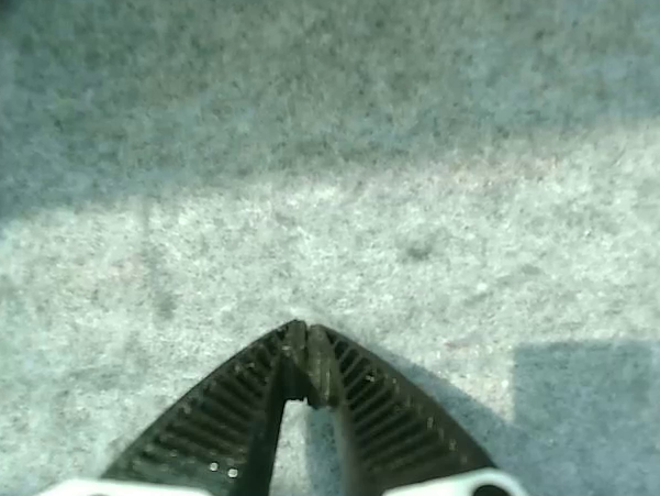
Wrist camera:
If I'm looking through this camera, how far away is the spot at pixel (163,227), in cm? 13.7
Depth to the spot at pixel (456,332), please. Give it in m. 0.129
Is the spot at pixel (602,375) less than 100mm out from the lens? No.
